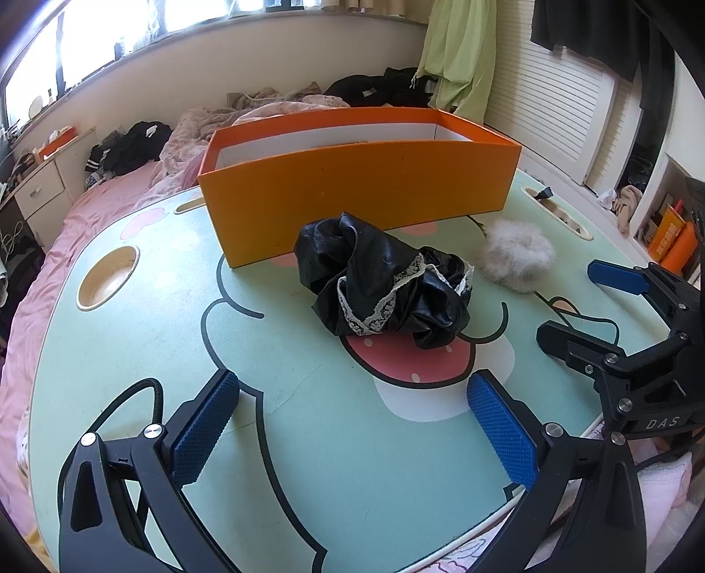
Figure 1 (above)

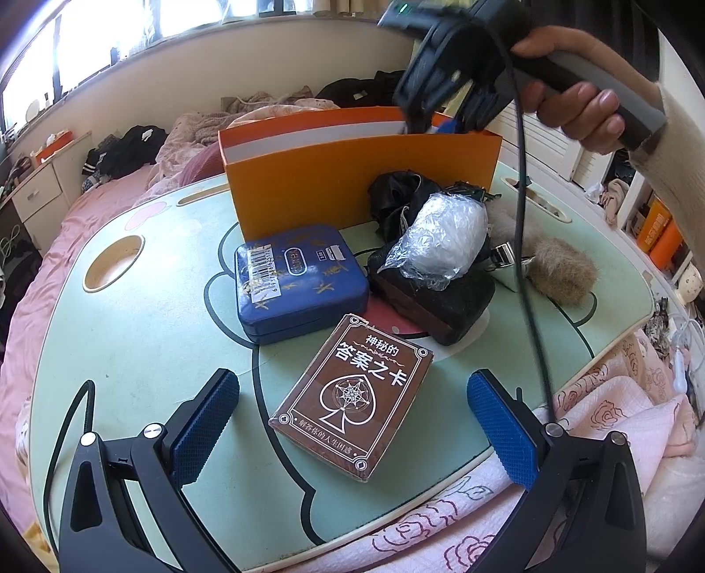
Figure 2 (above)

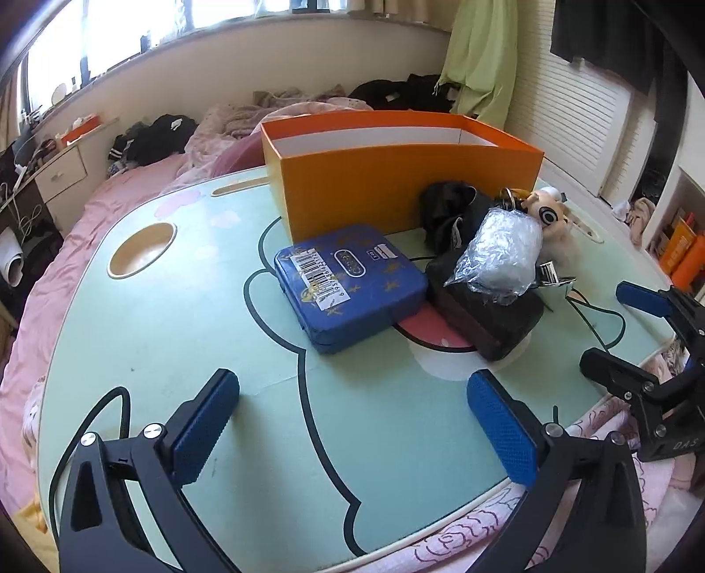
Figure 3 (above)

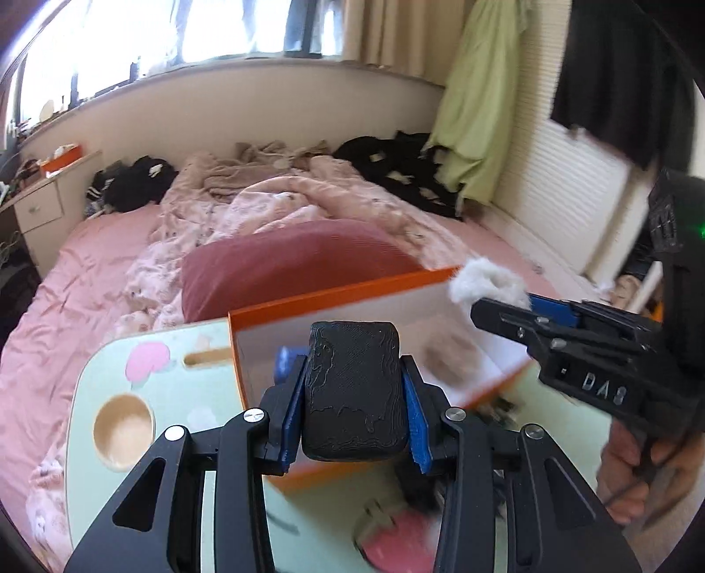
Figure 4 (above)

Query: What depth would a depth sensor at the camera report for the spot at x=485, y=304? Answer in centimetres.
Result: 12.1 centimeters
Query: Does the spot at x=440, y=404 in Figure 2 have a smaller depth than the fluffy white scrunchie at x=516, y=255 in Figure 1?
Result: Yes
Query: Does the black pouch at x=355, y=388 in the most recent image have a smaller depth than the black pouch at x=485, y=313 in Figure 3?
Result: Yes
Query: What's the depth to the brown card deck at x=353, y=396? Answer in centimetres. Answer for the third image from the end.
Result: 9.8 centimeters
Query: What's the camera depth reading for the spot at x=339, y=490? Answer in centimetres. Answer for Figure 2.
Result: 9.2 centimeters
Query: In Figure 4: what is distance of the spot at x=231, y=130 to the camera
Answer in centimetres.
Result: 95.6 centimeters
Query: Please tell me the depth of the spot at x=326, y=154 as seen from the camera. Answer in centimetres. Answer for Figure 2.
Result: 15.0 centimeters
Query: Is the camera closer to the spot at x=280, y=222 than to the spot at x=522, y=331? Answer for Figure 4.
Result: No
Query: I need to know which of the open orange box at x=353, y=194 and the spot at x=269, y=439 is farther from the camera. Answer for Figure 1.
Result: The open orange box at x=353, y=194
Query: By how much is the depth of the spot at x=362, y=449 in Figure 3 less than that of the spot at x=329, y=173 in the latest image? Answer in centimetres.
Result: 88.6 centimeters
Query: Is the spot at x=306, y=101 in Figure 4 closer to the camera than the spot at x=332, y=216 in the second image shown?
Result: No
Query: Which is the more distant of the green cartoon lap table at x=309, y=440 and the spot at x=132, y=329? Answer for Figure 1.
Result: The spot at x=132, y=329
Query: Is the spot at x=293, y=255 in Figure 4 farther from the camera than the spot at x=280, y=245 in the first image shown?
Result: Yes
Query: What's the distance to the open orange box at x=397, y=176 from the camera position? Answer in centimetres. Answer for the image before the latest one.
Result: 16.3 centimeters
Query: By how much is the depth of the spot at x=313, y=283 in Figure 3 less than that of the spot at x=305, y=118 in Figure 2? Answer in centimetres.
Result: 10.0 centimeters
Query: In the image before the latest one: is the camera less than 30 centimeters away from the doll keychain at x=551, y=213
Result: Yes
